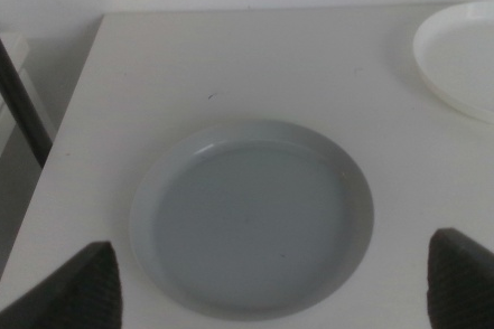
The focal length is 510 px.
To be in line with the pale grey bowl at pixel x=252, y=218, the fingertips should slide 1 cm to the left.
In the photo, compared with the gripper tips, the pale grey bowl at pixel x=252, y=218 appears higher.
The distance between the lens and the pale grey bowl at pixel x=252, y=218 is 41 cm.
